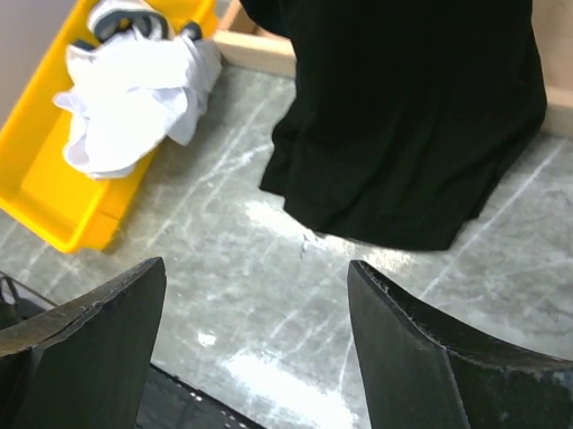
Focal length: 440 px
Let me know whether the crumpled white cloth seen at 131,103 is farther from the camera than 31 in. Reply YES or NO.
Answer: NO
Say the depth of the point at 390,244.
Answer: 17.2 in from the camera.
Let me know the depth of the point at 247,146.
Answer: 21.0 in from the camera.
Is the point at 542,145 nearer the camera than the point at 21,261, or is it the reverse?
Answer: It looks like the point at 542,145 is nearer.
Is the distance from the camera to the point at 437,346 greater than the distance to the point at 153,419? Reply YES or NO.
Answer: NO
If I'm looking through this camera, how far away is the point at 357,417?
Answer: 15.9 in, roughly.
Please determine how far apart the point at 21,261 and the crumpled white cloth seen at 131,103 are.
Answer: Roughly 12.2 in.
